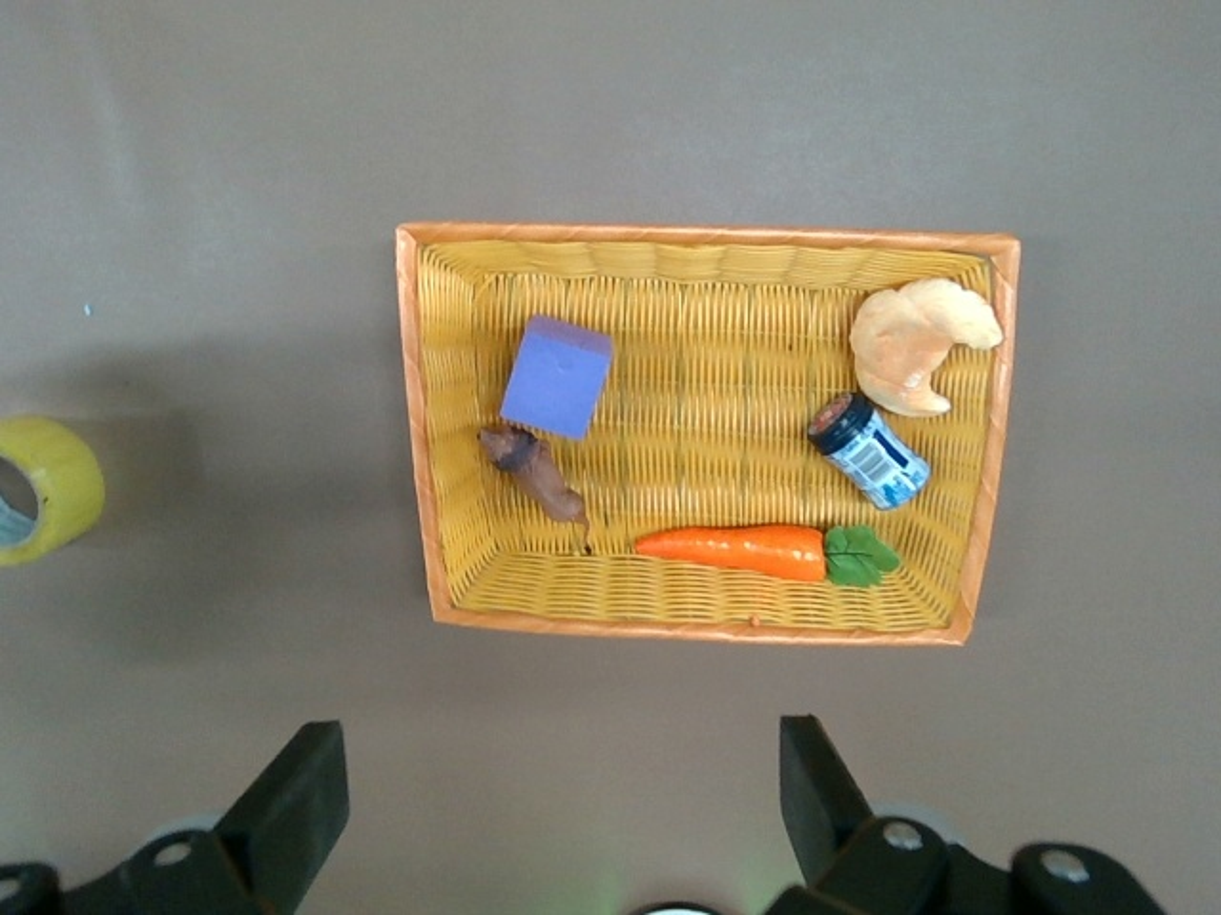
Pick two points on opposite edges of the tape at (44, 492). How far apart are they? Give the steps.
True size ≈ 10.4 cm
Edges: (53, 420), (53, 551)
Apparent size = 551 − 420 = 131 px
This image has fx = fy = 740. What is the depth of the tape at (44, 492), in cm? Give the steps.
Depth = focal length × true size ÷ apparent size = 740 × 10.4 ÷ 131 = 58.7 cm
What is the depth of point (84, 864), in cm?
70.7
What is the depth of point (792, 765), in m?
0.14
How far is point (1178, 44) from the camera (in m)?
0.47
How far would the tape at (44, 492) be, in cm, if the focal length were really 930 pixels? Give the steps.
Depth = focal length × true size ÷ apparent size = 930 × 10.4 ÷ 131 = 73.8 cm
